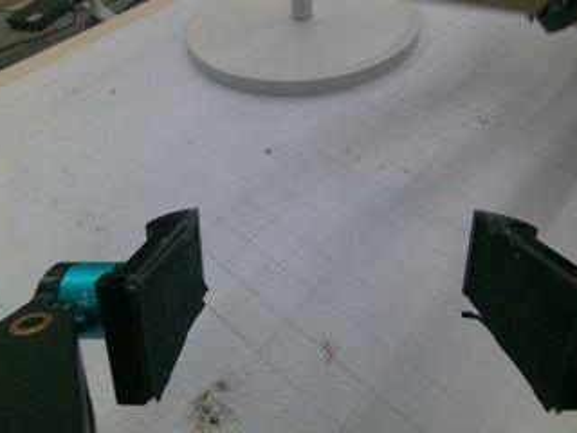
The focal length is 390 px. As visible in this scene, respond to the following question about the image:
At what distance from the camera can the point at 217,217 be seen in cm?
23.3

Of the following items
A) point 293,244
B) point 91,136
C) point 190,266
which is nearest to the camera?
point 190,266

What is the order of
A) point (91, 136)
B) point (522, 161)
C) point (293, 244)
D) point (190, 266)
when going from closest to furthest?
point (190, 266), point (293, 244), point (522, 161), point (91, 136)

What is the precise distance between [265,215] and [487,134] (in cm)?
15.7

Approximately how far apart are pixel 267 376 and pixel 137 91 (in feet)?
0.840

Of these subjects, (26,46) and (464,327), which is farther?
(26,46)

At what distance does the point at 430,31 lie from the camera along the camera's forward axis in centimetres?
34.1

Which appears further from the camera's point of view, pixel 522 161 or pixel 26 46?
pixel 26 46

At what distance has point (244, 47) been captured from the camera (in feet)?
1.080

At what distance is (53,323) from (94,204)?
0.662 feet

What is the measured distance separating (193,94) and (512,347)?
28.9 cm

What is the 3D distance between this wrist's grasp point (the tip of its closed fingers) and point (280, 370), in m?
0.088

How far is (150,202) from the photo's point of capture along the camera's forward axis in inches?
9.65

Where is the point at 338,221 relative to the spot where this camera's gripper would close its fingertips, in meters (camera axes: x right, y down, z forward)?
(0.017, -0.005, 0.110)

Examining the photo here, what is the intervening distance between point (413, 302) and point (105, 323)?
15.3 cm

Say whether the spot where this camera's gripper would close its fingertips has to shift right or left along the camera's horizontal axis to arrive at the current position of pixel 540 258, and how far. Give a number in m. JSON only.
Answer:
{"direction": "right", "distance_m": 0.039}

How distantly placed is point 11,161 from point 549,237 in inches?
13.76

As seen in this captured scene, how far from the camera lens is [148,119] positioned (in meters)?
0.297

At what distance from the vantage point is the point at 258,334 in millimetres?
186

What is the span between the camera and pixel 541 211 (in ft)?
0.703

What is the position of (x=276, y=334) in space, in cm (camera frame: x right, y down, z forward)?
(-0.5, 5.6, 18.6)

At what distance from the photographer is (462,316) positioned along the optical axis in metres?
0.181

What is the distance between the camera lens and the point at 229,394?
0.171m

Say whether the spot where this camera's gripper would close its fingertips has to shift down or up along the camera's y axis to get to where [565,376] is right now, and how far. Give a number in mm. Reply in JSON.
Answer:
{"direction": "down", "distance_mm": 22}

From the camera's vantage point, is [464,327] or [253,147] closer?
[464,327]

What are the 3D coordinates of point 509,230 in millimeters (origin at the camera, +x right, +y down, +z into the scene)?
(51, 3, 89)

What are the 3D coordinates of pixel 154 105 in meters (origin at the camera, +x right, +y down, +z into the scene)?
(-0.105, -0.087, 0.309)
